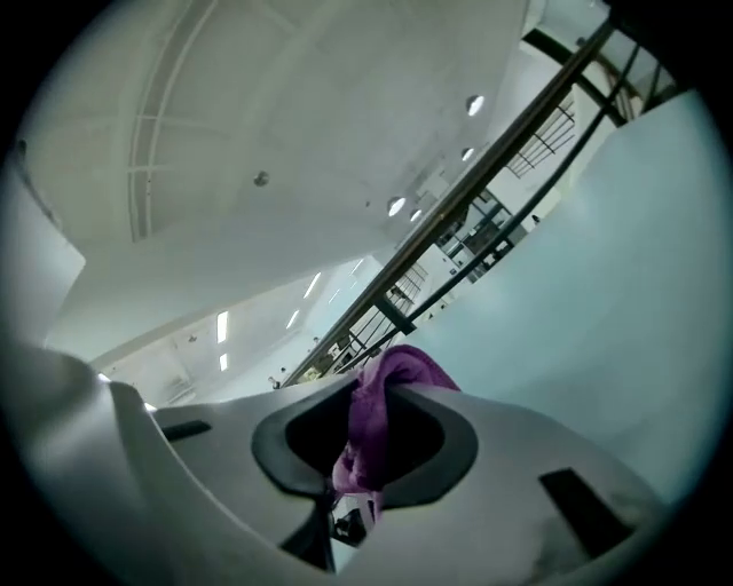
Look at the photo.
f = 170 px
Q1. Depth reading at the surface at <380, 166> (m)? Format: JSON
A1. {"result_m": 3.58}

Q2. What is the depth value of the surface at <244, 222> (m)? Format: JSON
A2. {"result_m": 2.29}

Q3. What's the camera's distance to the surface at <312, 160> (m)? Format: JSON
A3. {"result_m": 2.48}

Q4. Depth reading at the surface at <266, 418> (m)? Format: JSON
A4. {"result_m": 0.05}

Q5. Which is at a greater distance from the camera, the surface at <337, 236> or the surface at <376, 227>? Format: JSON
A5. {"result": "surface at <376, 227>"}

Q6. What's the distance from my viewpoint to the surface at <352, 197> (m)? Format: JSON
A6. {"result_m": 3.77}

